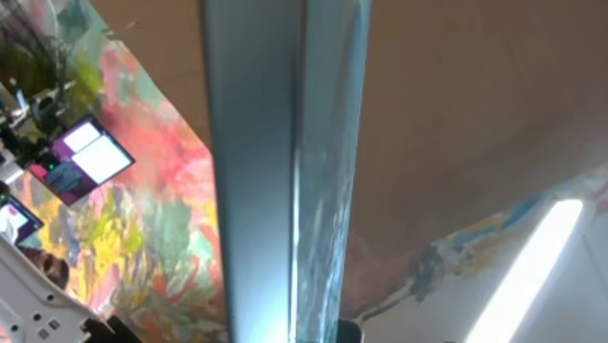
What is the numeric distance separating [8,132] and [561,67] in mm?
2092

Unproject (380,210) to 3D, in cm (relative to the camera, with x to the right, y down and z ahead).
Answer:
(15.6, 8.0, 98.9)

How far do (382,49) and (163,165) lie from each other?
2.016 metres

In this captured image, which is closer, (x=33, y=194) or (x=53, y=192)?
(x=53, y=192)

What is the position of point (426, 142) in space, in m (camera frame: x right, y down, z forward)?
(0.228, -0.053, 0.915)

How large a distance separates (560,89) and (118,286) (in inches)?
111.16

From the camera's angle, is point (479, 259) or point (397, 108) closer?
point (397, 108)

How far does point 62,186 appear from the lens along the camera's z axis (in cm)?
250.6

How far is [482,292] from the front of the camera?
2.924 metres

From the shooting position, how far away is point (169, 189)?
2.709 meters

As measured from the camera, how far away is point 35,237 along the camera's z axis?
2879 millimetres

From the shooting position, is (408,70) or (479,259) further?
(479,259)

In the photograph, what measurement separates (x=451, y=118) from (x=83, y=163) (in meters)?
2.107

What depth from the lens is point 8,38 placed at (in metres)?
2.264

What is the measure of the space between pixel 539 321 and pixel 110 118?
2.605 meters

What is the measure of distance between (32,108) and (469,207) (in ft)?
6.666

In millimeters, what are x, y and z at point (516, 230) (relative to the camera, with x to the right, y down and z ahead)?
(1271, 352, 2892)

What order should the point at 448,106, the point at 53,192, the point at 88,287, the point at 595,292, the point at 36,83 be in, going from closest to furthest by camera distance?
the point at 448,106 → the point at 36,83 → the point at 53,192 → the point at 595,292 → the point at 88,287

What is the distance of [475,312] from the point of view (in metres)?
2.865

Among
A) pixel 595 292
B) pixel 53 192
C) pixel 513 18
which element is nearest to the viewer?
pixel 513 18

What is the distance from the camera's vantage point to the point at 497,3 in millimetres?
798

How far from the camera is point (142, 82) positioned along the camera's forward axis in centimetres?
245.2

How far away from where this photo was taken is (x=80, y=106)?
97.92 inches
